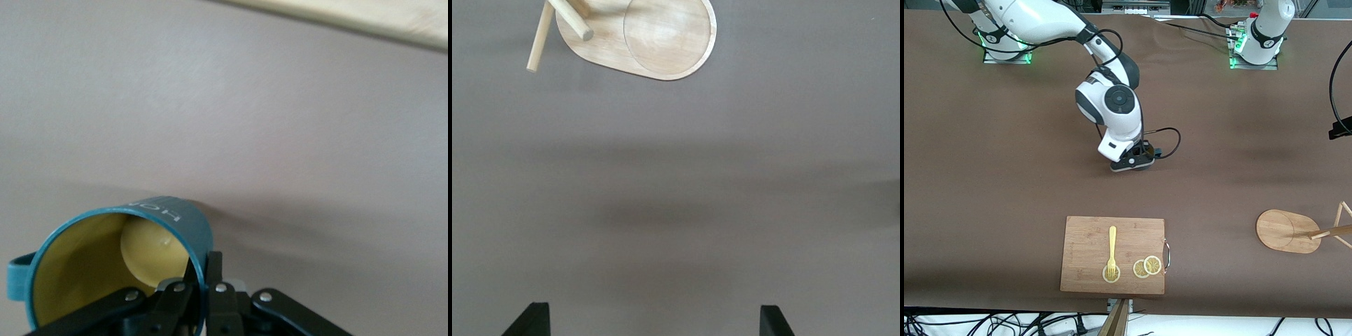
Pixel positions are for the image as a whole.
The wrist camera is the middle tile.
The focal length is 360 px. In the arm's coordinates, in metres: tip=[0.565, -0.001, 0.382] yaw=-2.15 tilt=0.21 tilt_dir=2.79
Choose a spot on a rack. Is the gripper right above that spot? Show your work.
Rack: at (650, 28)
Going straight down, the gripper lands at: (659, 141)
Error right in the image ~ -0.007 m
Error up in the image ~ 0.159 m
Image right, in the arm's axes = (cos(yaw), sin(yaw)) = (cos(-2.15), sin(-2.15)) = (-0.547, -0.837)
Image up, in the arm's axes = (-sin(yaw), cos(yaw)) = (0.837, -0.547)
Move = error right * image right + error up * image up = -0.007 * (-0.547, -0.837) + 0.159 * (0.837, -0.547) = (0.137, -0.081) m
Goal = tip + move = (0.565, -0.001) + (0.137, -0.081) = (0.702, -0.082) m
Distance to move = sqrt(0.137**2 + (-0.081)**2) = 0.159 m
Lined up (within 0.02 m)? 0.159 >= 0.02, so no
